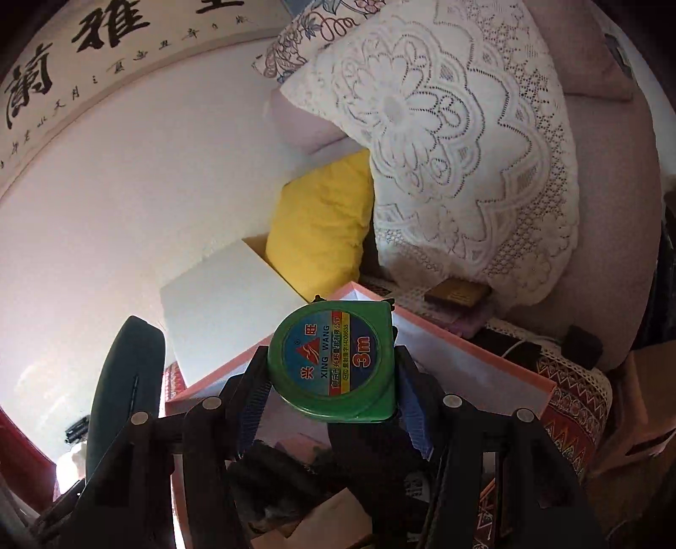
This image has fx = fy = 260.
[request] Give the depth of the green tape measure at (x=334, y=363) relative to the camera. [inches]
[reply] Estimated at 4.0 in.
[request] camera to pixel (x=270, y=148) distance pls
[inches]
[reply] About 29.3 in from the camera.
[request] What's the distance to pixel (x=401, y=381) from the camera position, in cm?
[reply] Its depth is about 10.0 cm.
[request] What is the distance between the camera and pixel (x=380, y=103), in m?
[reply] Estimated at 0.351 m.
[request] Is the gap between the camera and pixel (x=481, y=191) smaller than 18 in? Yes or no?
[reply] yes
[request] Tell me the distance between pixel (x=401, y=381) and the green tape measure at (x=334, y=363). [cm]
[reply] I'd say 2.9 cm.
